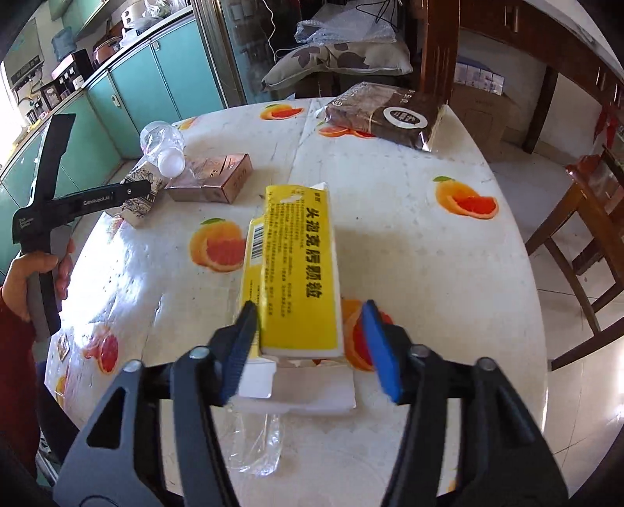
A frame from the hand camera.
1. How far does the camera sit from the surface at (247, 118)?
Around 33.8 cm.
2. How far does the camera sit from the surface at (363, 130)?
Around 26.6 cm.
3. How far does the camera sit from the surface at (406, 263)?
Around 16.8 cm.
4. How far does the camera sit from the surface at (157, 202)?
Around 25.3 cm.
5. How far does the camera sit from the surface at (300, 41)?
Around 59.9 cm.
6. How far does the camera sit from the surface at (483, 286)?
Around 14.8 cm.
